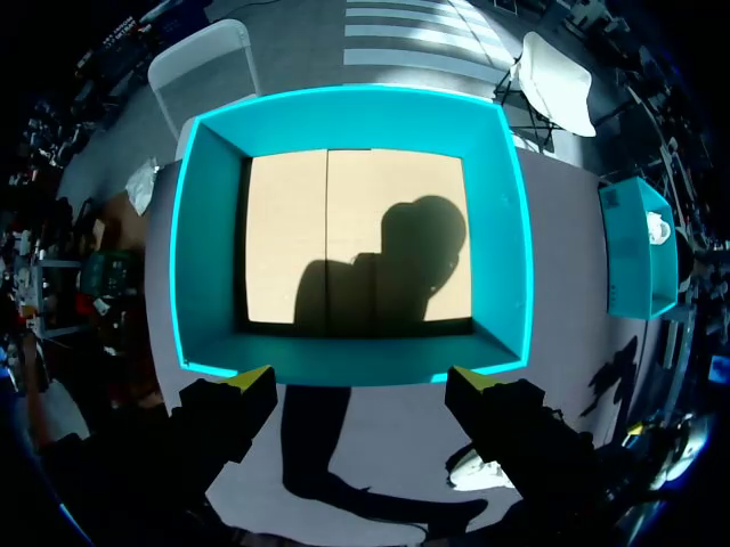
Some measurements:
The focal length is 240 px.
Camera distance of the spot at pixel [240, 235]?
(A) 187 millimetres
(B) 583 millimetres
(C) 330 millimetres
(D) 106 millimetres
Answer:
(C) 330 millimetres
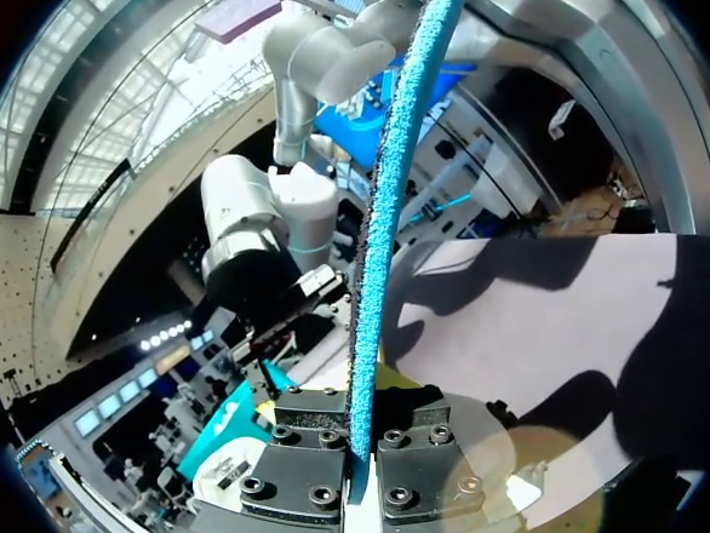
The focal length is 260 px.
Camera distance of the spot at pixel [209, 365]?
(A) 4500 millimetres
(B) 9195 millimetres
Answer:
(A) 4500 millimetres
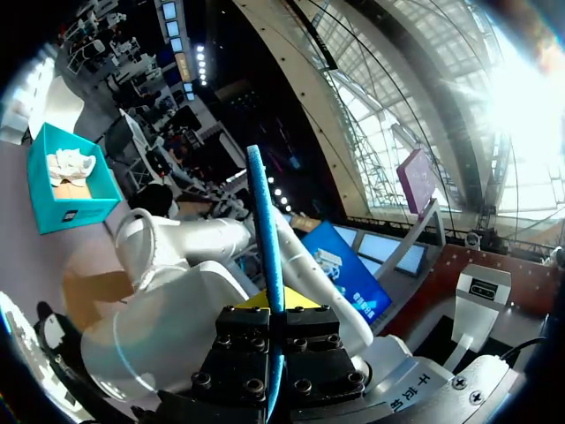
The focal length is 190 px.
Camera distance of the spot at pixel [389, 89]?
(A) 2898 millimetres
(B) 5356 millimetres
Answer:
(A) 2898 millimetres
